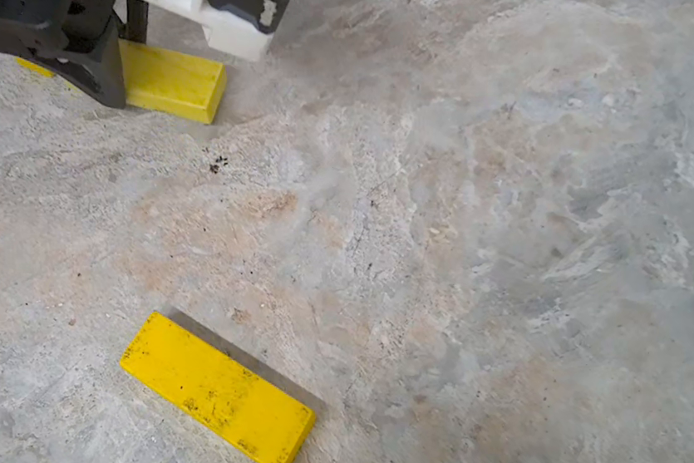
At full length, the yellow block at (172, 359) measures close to 0.092 meters.
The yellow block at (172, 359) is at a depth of 0.263 meters.
